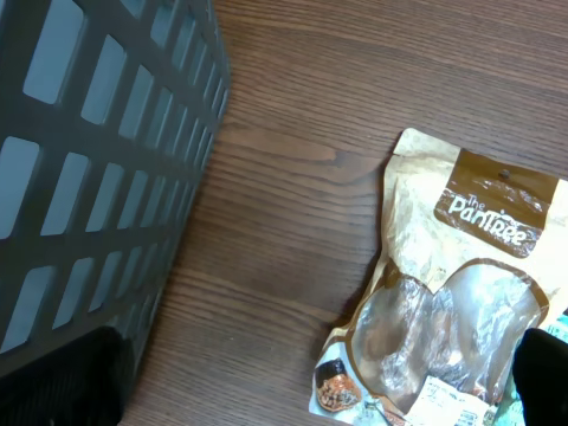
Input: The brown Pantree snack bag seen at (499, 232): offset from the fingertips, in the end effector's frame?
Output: 130 millimeters to the right, 54 millimeters down, 159 millimeters forward
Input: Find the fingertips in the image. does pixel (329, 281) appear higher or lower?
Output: Higher
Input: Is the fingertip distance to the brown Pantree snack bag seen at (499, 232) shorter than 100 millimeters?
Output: No
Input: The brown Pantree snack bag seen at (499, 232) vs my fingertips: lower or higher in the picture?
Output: Higher
